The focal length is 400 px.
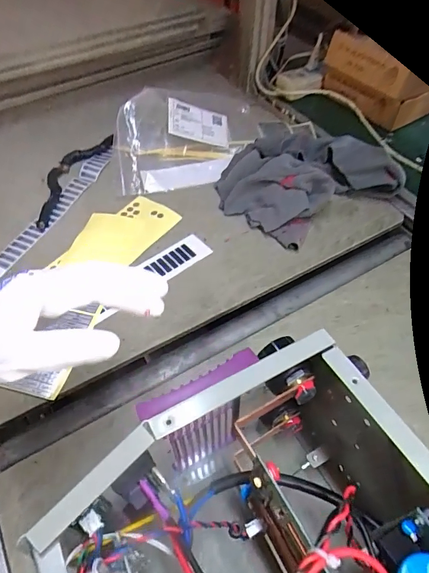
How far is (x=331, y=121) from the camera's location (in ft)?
2.712

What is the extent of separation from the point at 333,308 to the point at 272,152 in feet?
0.918

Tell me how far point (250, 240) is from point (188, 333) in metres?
0.174

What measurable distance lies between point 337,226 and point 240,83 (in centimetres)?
45.8

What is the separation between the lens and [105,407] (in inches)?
16.76

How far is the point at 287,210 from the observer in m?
0.567

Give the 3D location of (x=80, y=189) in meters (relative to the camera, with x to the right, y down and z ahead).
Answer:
(-0.210, -0.152, 0.624)

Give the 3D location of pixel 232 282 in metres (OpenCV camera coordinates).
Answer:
(0.023, -0.005, 0.517)

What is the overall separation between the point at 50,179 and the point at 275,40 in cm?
52.9

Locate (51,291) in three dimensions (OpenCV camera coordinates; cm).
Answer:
(-10.7, 0.3, 26.4)

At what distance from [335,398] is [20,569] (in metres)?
0.308

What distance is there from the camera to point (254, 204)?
1.939 feet

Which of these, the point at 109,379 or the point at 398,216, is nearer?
the point at 109,379

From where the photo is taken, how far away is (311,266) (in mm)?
541

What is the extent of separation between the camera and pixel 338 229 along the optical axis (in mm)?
576

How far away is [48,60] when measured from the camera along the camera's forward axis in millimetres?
699

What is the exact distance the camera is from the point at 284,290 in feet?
1.745

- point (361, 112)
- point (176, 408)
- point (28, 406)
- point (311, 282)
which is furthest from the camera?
point (361, 112)

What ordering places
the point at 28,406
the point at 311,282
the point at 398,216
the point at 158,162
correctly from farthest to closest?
the point at 158,162 > the point at 398,216 > the point at 311,282 > the point at 28,406

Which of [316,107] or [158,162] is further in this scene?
[316,107]

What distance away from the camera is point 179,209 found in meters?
0.608

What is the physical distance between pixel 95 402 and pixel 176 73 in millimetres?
799

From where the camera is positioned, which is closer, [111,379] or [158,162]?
[111,379]
